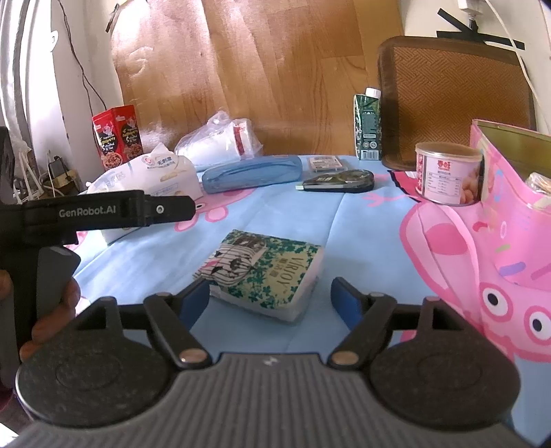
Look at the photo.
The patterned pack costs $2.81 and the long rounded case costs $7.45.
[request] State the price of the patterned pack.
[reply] $2.81
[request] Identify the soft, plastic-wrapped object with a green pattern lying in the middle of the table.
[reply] It looks like a pack of tissues.
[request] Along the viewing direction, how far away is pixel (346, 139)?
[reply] 19.1 inches
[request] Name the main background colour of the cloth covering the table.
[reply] Light blue
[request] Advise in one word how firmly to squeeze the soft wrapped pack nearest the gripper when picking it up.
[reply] Gently
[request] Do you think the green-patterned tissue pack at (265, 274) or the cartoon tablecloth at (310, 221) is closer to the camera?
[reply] The green-patterned tissue pack
